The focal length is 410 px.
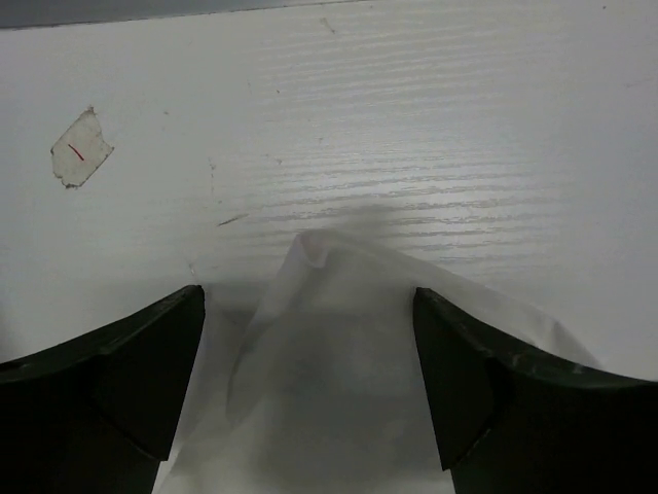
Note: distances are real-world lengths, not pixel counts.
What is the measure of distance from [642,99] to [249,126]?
142 millimetres

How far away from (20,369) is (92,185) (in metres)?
0.110

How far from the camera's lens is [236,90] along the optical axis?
0.156 meters

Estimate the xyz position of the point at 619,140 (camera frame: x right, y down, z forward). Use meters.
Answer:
(0.106, -0.039, 0.142)

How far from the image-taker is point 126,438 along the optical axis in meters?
0.094

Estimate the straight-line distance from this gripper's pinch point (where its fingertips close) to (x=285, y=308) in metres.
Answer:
0.013

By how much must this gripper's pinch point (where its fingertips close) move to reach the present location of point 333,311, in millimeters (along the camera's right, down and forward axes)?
(10, 6, 6)

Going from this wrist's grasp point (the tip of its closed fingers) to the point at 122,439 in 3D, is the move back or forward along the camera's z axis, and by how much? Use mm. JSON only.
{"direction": "back", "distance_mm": 57}

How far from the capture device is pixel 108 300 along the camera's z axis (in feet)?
0.544

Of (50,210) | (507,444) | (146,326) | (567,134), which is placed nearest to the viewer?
(507,444)

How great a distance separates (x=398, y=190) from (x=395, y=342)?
57 millimetres

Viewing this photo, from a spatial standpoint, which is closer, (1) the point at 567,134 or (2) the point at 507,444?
(2) the point at 507,444

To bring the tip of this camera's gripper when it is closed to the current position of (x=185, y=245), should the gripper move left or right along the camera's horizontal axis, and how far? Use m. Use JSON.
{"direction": "left", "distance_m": 0.049}

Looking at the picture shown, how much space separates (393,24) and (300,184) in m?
0.069

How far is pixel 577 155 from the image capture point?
144mm

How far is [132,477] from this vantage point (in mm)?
96

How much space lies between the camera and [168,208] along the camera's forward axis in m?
0.161

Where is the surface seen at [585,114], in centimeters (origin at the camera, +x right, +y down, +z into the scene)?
(9.5, -4.9, 14.3)

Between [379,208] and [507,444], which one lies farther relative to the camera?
[379,208]

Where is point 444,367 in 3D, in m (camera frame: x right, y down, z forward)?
(0.034, 0.032, 0.112)

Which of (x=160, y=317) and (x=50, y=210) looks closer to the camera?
(x=160, y=317)

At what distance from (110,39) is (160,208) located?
71 millimetres

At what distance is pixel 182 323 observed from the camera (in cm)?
12.9

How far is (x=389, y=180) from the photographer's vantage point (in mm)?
151

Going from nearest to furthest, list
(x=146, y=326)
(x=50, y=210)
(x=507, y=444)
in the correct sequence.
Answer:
(x=507, y=444)
(x=146, y=326)
(x=50, y=210)

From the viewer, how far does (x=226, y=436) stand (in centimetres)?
16.3

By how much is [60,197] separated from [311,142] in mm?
107
